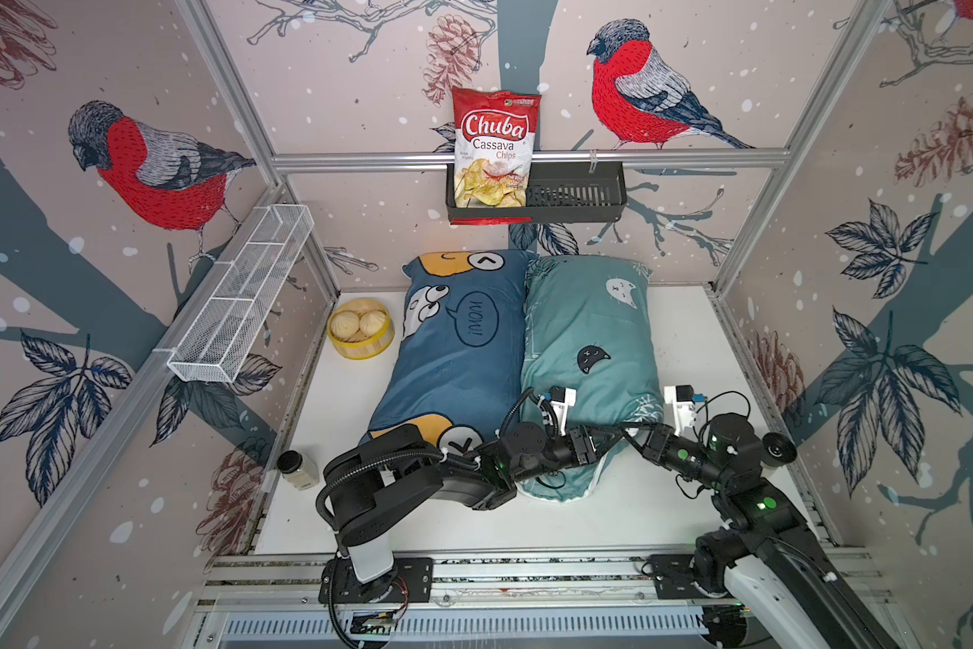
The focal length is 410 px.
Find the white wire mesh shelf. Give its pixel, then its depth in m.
(206, 351), 0.706 m
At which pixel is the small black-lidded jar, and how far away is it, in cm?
(290, 460), 80.0 cm
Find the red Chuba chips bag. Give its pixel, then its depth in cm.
(496, 133), 84.2 cm
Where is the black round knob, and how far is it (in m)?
(775, 449), 0.789 m
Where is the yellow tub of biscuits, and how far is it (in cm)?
(359, 329), 108.6 cm
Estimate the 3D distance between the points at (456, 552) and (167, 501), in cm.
50.1
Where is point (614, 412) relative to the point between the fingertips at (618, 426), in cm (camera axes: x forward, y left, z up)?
4.6, -0.6, 1.7
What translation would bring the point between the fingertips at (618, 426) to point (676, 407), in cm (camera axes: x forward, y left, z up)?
-5.0, -8.7, 4.6
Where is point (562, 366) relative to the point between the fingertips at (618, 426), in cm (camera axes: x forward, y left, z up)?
12.3, 8.6, 10.0
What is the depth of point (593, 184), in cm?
97.3
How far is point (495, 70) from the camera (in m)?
0.839
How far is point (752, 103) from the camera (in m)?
0.881
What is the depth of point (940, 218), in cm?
61.8
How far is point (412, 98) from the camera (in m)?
0.877
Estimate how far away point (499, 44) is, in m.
0.806
